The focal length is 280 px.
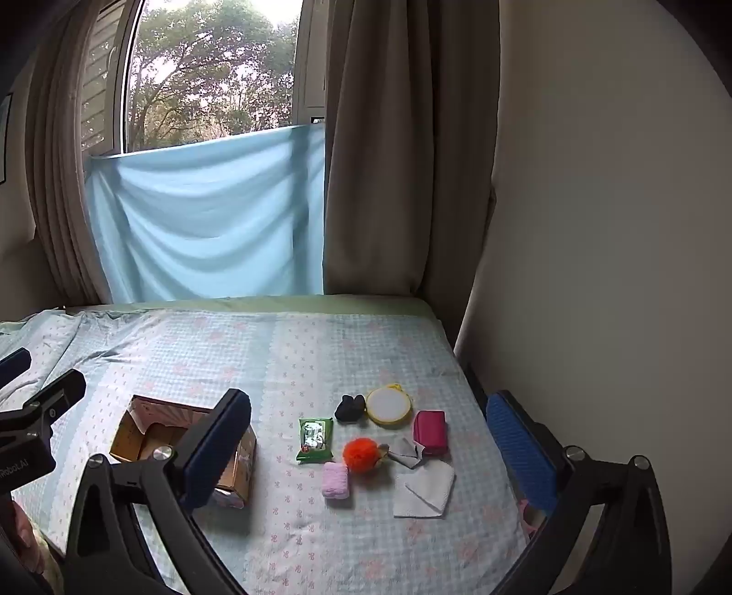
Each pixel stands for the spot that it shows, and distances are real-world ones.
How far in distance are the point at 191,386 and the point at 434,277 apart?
35.22 inches

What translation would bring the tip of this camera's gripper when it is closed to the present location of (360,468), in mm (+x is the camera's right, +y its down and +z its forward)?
(-12, 262, 356)

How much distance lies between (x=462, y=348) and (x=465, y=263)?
353 millimetres

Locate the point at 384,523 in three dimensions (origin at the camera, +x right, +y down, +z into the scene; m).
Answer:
(0.034, 0.395, 0.422)

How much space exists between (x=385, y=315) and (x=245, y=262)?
67.7 cm

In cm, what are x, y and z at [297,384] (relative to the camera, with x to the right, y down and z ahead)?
(-17.9, 18.2, 69.9)

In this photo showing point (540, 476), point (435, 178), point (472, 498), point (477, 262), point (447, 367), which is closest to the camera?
point (540, 476)

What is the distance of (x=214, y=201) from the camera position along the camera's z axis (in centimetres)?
97.8

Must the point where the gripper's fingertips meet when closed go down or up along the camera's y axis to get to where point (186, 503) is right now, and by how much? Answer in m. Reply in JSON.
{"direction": "down", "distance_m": 0.020}

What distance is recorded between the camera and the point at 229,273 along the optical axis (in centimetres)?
117.3

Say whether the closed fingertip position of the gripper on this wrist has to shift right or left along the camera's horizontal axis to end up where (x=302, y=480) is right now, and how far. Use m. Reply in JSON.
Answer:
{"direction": "left", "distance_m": 0.131}

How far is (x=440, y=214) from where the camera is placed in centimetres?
89.6

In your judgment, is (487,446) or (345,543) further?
(487,446)

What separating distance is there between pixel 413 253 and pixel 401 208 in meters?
0.175

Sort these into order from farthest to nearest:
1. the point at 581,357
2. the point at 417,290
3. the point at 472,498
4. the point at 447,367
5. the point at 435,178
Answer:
the point at 417,290, the point at 435,178, the point at 447,367, the point at 581,357, the point at 472,498

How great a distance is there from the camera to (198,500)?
0.206ft

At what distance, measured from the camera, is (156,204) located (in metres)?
0.919

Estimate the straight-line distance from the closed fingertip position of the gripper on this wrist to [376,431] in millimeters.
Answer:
525

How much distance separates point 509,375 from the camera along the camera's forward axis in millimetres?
776

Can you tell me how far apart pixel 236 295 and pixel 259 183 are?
1.778 ft

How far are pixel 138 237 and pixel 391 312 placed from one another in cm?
123.3

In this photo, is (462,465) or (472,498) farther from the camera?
(462,465)

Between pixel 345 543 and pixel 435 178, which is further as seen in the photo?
pixel 435 178

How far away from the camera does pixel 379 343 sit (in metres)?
0.837

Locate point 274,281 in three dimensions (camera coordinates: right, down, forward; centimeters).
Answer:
(-41.9, -15.0, 123.5)

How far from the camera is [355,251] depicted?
3.173ft

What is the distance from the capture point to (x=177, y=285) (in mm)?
1158
